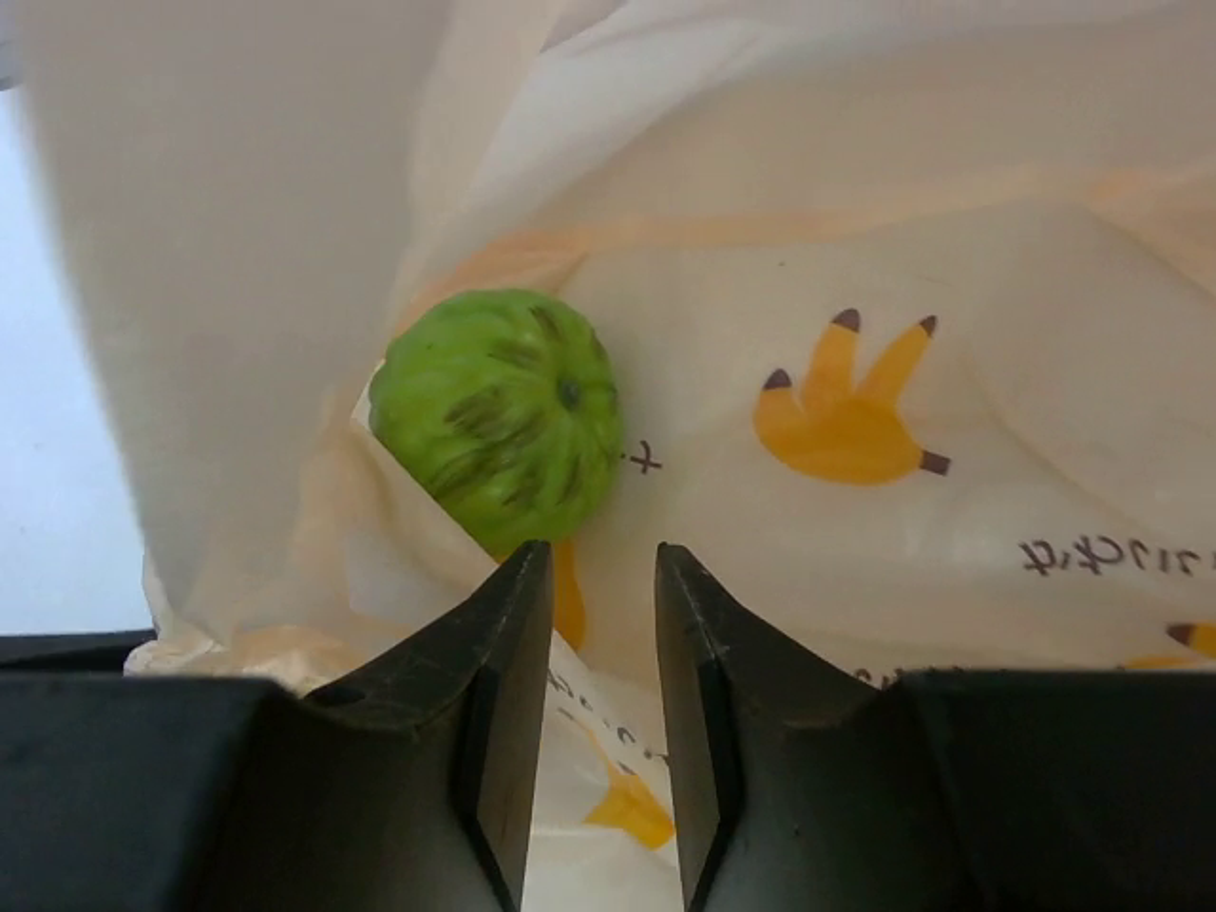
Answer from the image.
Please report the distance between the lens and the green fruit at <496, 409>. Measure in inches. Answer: Looks like 7.3in.
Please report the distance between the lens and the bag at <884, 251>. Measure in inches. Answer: Looks like 8.3in.
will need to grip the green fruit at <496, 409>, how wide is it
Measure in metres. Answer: Around 0.068m, I'd say.
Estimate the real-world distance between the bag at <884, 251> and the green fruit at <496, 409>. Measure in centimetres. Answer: Best guess: 11.8cm.
